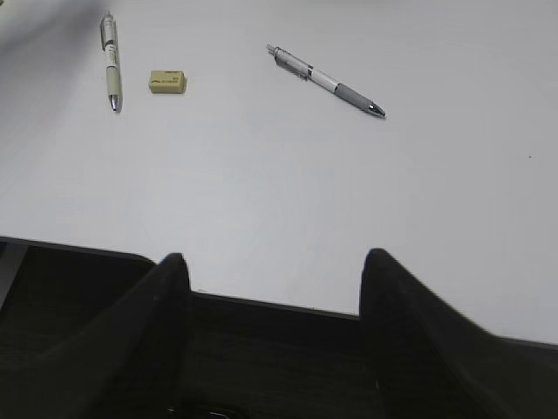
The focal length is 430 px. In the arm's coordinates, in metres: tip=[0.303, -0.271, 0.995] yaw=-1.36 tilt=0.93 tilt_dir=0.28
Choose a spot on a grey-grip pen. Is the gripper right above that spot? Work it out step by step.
Grey-grip pen: pixel (327, 82)
Spot straight below the gripper: (310, 407)
Offset right in the image: about 0.037 m
Offset up in the image: about 0.259 m
Image right, in the arm's axes = (cos(yaw), sin(yaw)) = (cos(-1.36), sin(-1.36)) = (0.209, -0.978)
Image up, in the arm's axes = (-sin(yaw), cos(yaw)) = (0.978, 0.209)
Move = offset right * image right + offset up * image up = 0.037 * (0.209, -0.978) + 0.259 * (0.978, 0.209) = (0.261, 0.018) m
New position = tip + move = (0.303, -0.271) + (0.261, 0.018) = (0.564, -0.253) m
Distance to move = sqrt(0.261^2 + 0.018^2) = 0.262 m
Lined up (within 0.02 m)? 0.262 >= 0.02, so no
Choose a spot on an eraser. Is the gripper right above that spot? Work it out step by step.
Eraser: pixel (166, 82)
Spot straight below the gripper: (310, 407)
Offset right in the image: about -0.122 m
Offset up in the image: about 0.267 m
Image right, in the arm's axes = (cos(yaw), sin(yaw)) = (cos(-1.36), sin(-1.36)) = (0.209, -0.978)
Image up, in the arm's axes = (-sin(yaw), cos(yaw)) = (0.978, 0.209)
Move = offset right * image right + offset up * image up = -0.122 * (0.209, -0.978) + 0.267 * (0.978, 0.209) = (0.236, 0.175) m
New position = tip + move = (0.303, -0.271) + (0.236, 0.175) = (0.539, -0.096) m
Distance to move = sqrt(0.236^2 + 0.175^2) = 0.294 m
Lined up (within 0.02 m)? 0.294 >= 0.02, so no
